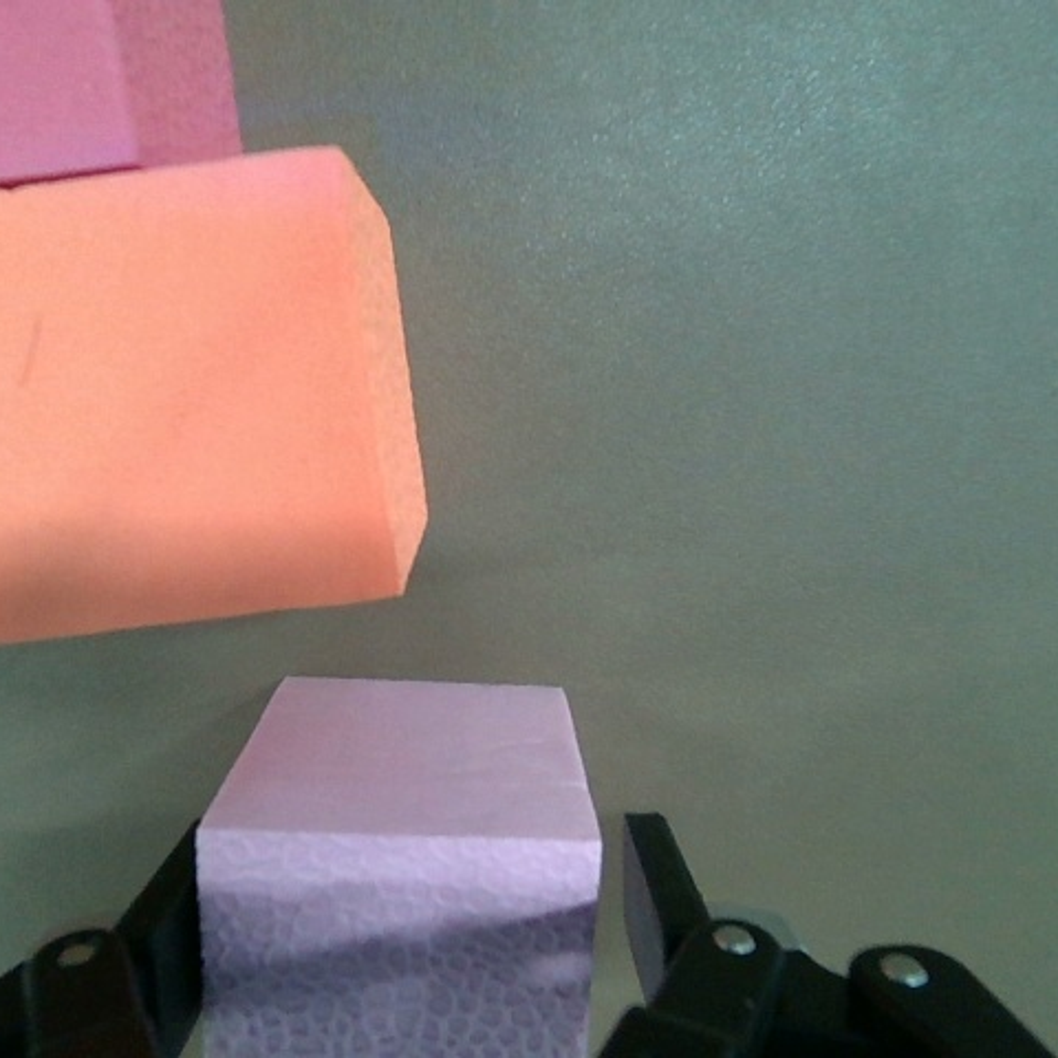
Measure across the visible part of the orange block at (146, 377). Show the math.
Real span ≈ 6.0 cm
Opposite edges: (115, 173), (184, 622)
Apparent span = sqrt((184 - 115)^2 + (622 - 173)^2) = 454 px
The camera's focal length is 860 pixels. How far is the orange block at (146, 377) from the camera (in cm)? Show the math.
Depth = focal length * real span / apparent span = 860 * 6.0 / 454 = 11.4 cm
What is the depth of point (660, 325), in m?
0.169
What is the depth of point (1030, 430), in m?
0.174
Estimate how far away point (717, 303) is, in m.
0.169
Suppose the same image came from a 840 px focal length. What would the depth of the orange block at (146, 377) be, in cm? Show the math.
Depth = focal length * real span / apparent span = 840 * 6.0 / 454 = 11.1 cm
